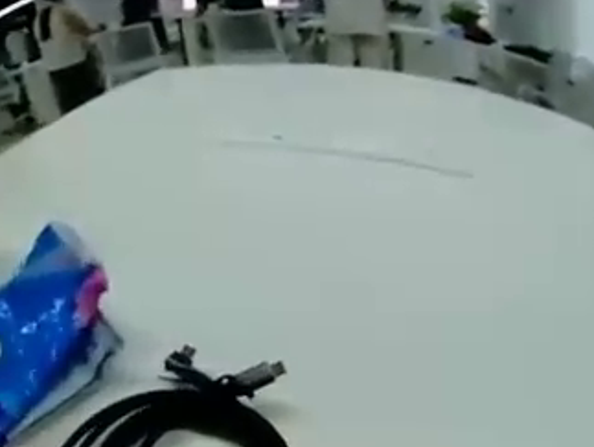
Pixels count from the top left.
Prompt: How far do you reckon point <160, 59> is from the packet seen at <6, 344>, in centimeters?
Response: 281.7cm

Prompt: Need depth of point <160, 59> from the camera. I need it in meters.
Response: 2.558m

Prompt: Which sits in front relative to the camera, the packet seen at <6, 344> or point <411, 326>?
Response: the packet seen at <6, 344>

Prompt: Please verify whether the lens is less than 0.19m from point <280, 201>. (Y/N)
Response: N

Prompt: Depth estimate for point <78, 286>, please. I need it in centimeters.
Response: 20.0cm

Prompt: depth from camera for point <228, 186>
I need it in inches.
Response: 14.6in

